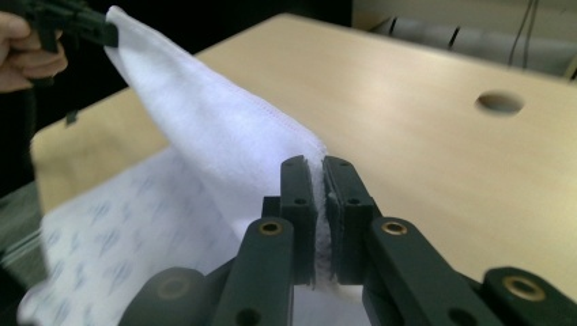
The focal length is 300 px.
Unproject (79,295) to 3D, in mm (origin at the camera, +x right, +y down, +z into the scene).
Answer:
(-204, 130, 287)

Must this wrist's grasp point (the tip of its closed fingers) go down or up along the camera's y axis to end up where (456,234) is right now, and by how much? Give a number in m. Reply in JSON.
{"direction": "down", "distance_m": 0.058}

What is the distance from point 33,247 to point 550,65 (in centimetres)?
240.3

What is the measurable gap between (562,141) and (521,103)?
72mm

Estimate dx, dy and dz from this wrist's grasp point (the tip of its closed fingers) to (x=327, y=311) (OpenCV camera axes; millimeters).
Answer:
(22, 112, 121)

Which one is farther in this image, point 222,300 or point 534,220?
point 534,220

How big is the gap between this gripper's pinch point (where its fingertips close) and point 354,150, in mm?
259

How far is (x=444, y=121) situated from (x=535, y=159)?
0.328 ft

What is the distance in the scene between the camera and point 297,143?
12.9 centimetres

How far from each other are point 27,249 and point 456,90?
1.69 metres

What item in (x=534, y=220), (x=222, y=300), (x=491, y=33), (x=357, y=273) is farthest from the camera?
(x=491, y=33)

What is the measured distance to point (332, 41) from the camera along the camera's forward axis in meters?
0.58

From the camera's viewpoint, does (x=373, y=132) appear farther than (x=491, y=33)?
No

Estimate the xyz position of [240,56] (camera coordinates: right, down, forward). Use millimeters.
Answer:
(-99, -220, 609)

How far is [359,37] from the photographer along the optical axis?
0.57m

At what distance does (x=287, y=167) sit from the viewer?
0.10m

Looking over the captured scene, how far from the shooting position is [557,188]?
277 millimetres

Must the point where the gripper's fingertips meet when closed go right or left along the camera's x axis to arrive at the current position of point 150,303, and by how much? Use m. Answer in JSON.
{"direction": "left", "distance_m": 0.033}

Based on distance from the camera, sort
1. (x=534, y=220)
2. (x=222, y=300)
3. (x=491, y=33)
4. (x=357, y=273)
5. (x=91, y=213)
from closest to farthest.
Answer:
(x=222, y=300) → (x=357, y=273) → (x=534, y=220) → (x=91, y=213) → (x=491, y=33)

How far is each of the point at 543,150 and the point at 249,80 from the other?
16.69 inches

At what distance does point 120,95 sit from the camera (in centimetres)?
58.5

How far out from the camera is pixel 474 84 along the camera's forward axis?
406 millimetres

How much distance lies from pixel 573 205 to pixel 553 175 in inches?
1.39

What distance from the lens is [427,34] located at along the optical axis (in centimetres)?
183.6

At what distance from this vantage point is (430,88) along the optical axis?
0.42 metres

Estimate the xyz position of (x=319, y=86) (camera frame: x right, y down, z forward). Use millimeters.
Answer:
(50, -122, 472)

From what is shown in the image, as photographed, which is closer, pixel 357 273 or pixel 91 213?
pixel 357 273
